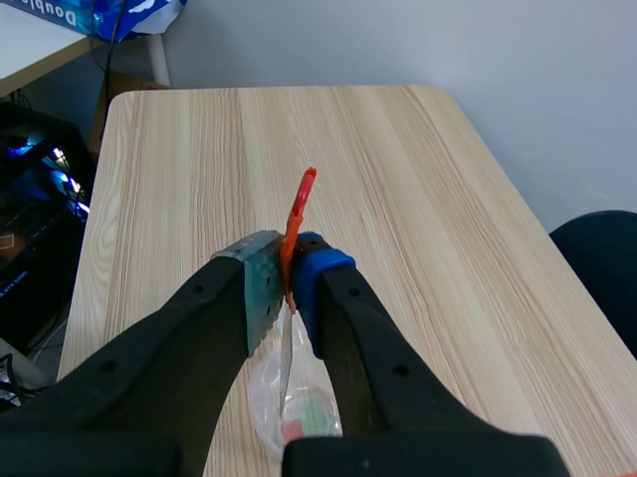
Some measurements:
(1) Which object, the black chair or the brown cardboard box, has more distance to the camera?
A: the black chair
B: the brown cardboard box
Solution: B: the brown cardboard box
